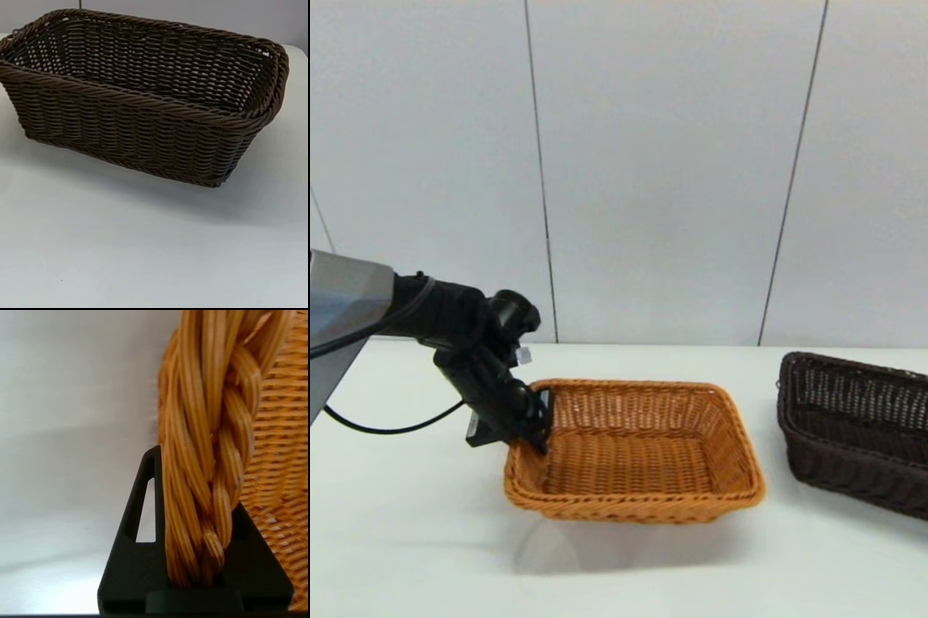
The dark basket at (140, 127) lies at roughly 36 centimeters from the camera.
The estimated depth of the spot at (162, 228) from the camera is 35 centimeters.
Judging by eye, the spot at (127, 203) is 37 centimeters from the camera.
